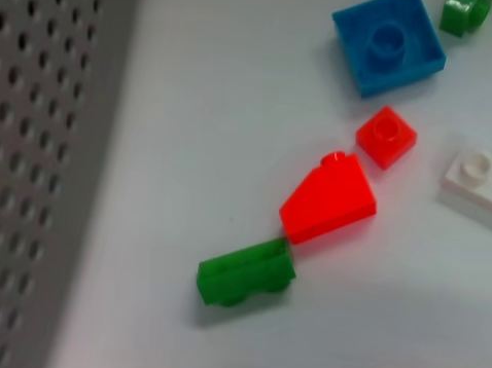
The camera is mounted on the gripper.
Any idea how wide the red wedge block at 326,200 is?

around 0.9 inches

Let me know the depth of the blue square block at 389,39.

around 8.9 inches

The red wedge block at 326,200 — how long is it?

around 1.2 inches

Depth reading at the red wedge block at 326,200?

around 8.2 inches

